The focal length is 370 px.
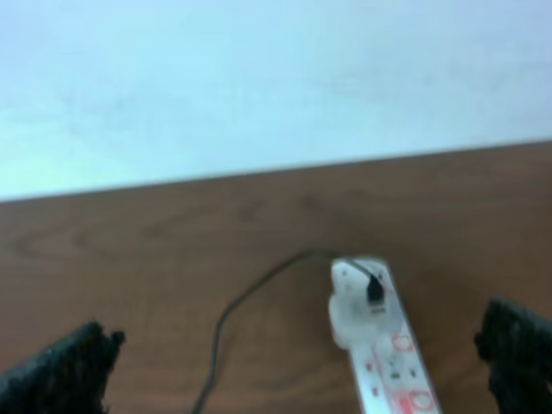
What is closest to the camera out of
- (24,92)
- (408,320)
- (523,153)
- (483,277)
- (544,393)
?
(544,393)

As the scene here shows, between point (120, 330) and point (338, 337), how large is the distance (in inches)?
10.08

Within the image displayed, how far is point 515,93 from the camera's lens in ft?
1.771

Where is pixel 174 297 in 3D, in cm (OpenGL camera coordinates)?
(-12.6, -11.2, -46.3)

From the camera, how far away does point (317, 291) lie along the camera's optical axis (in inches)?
17.79

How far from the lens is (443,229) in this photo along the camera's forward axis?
1.640 feet

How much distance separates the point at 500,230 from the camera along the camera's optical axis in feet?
1.611

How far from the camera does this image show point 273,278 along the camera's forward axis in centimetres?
46.9

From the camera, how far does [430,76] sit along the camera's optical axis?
1.686ft

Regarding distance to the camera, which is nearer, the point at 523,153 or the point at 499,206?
the point at 499,206

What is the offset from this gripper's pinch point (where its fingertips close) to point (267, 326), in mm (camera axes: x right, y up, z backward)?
(-10, -101, -331)

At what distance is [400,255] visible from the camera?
47.6 centimetres

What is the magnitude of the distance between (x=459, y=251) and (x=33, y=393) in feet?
1.619

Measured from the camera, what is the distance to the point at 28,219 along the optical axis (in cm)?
58.6

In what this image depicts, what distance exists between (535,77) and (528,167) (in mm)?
133

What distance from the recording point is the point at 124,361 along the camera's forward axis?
41.1cm

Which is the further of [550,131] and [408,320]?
[550,131]

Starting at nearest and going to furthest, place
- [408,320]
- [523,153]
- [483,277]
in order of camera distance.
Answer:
[408,320]
[483,277]
[523,153]

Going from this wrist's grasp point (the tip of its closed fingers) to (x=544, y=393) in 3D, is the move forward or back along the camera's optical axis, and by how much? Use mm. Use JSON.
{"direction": "back", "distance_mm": 18}

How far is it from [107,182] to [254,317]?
35.1cm

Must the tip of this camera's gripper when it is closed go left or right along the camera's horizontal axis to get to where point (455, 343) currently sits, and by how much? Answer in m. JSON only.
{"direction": "right", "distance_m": 0.191}

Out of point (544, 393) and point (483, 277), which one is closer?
point (544, 393)

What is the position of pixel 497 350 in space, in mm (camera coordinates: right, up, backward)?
(51, -33, -85)

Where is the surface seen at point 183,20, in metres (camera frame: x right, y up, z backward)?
(-0.110, 0.223, -0.443)

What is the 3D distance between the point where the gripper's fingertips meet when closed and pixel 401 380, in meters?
0.308

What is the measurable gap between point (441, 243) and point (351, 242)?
4.57 inches

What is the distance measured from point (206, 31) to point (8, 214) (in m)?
0.435
